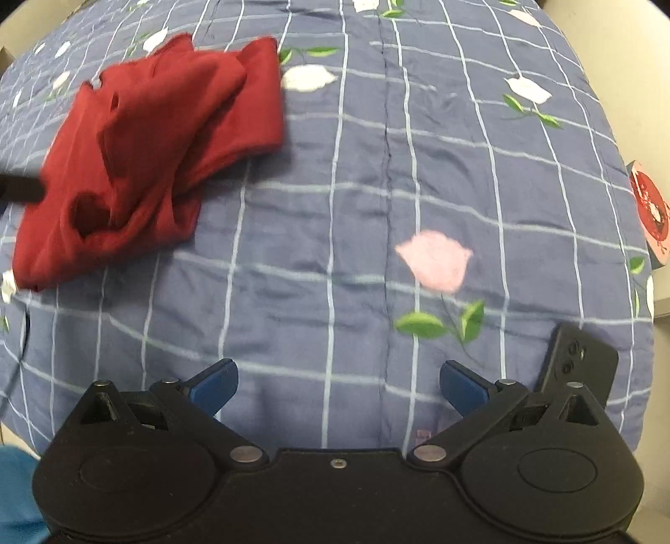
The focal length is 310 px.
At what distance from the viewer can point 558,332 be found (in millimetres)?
189

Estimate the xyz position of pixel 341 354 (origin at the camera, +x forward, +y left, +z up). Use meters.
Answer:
(0.200, -0.002, -0.042)

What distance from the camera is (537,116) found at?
0.231m

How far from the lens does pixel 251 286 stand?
0.211 metres

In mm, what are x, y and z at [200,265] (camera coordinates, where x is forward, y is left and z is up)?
(214, 101, 18)

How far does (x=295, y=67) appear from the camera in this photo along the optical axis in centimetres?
24.7

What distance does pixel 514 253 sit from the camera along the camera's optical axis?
0.207 m

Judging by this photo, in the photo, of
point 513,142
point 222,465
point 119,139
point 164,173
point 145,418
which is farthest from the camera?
point 513,142

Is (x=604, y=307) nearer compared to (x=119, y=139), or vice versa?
(x=119, y=139)

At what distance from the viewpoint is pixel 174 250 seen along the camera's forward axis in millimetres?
218

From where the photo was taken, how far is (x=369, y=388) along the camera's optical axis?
0.642ft

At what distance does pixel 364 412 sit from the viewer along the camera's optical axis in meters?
0.192

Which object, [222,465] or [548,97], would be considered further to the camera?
[548,97]

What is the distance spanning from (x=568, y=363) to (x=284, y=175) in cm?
25.9

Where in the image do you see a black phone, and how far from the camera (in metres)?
(580, 360), 0.183 metres

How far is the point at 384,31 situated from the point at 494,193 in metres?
0.228

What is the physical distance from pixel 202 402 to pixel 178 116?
0.189m

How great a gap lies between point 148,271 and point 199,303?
0.057 meters
